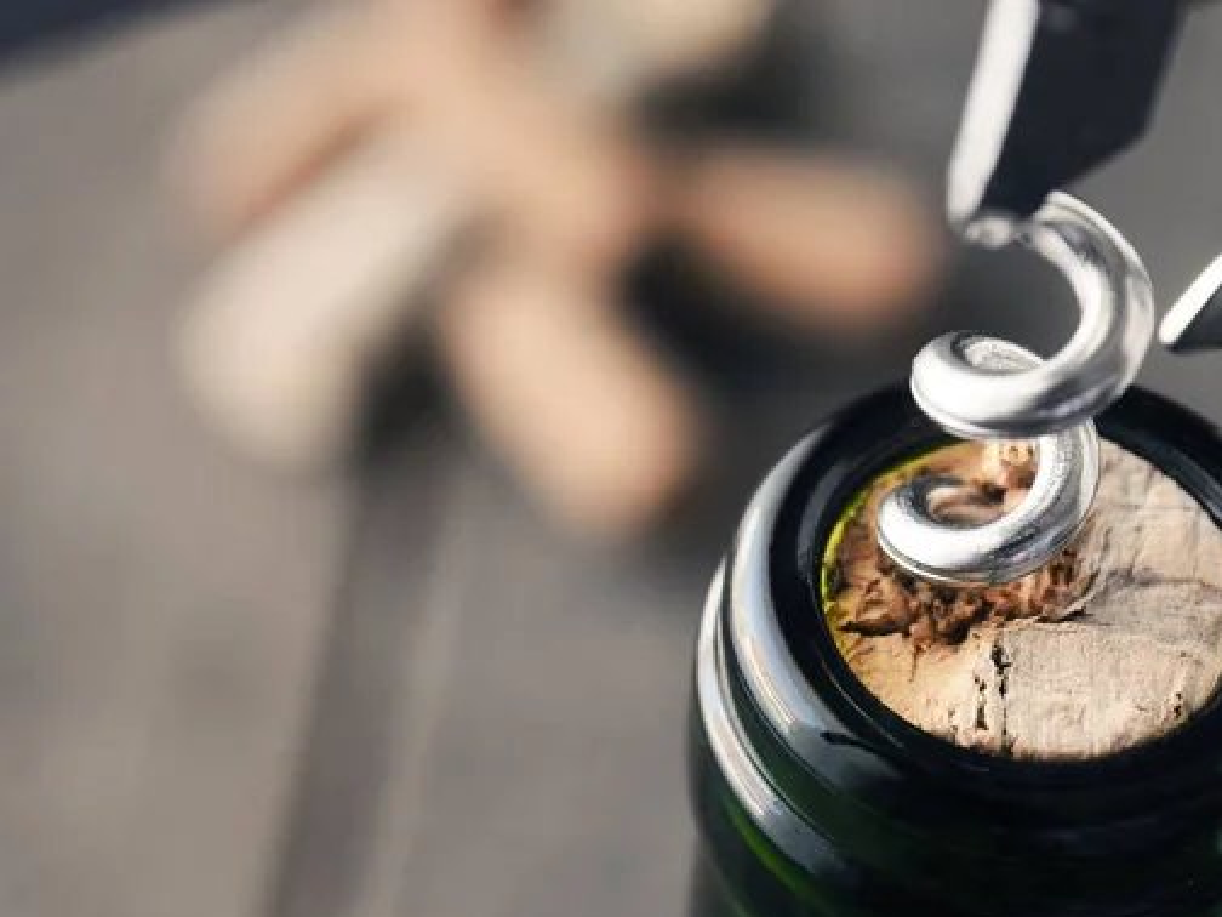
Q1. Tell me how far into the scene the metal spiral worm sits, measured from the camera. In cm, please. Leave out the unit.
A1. 14

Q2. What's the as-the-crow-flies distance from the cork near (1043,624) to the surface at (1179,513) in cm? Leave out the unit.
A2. 1

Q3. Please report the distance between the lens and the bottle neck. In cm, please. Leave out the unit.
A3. 14

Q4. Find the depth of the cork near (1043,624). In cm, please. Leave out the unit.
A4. 15

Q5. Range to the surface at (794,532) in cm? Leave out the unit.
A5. 14

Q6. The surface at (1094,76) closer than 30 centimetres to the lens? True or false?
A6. True

